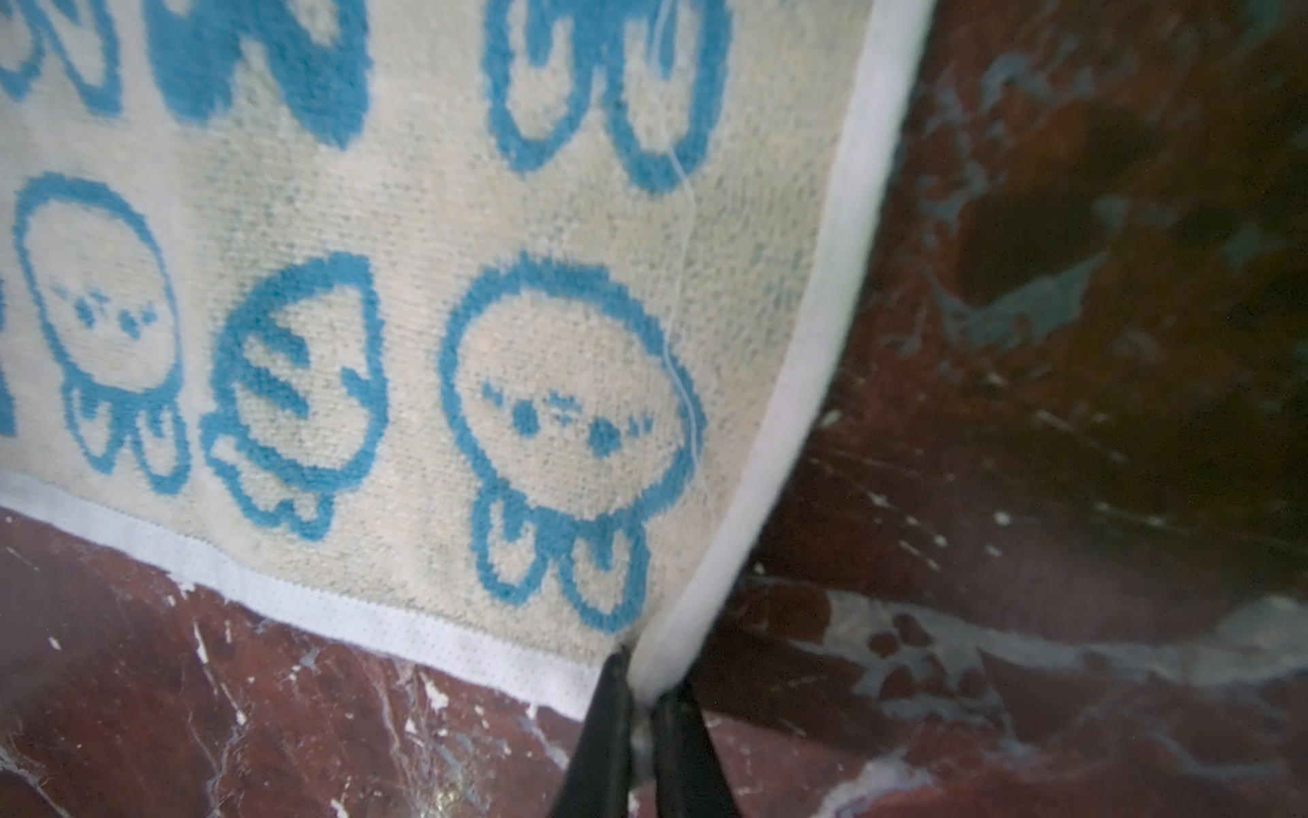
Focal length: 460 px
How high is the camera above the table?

About 3.0 in

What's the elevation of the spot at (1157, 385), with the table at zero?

About 0.0 in

